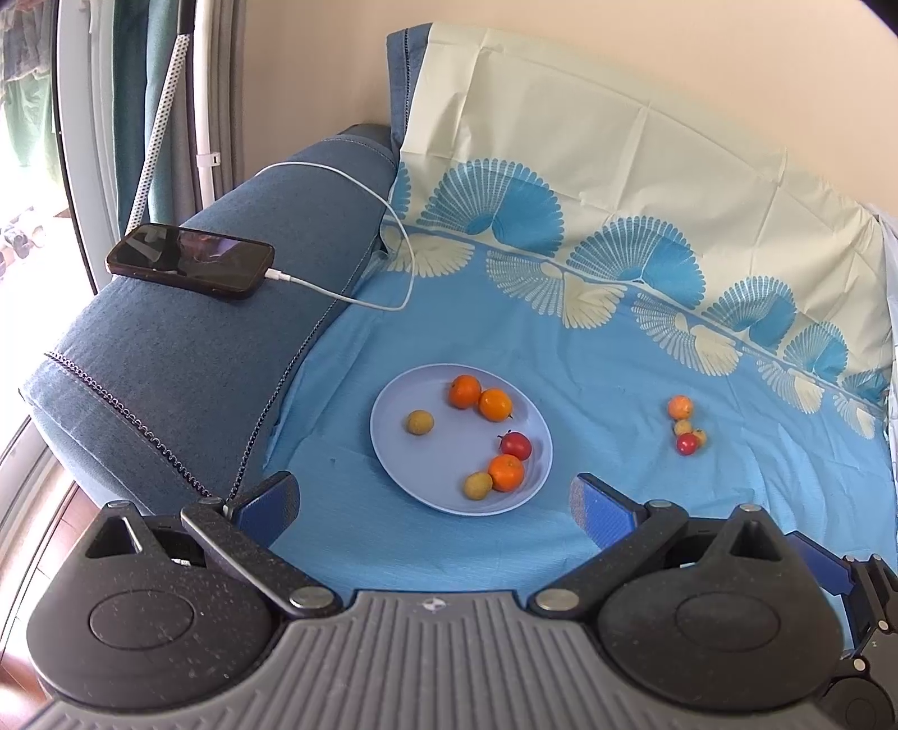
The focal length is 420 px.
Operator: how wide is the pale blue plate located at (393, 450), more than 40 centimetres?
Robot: No
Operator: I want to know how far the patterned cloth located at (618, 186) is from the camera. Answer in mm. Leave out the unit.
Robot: 614
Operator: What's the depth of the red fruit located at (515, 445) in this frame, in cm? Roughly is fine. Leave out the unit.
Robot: 42
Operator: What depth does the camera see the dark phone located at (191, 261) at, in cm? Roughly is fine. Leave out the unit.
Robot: 31
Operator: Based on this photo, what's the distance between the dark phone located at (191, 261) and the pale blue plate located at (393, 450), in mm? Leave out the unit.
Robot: 260
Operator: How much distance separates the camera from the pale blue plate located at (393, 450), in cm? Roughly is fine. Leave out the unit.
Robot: 40
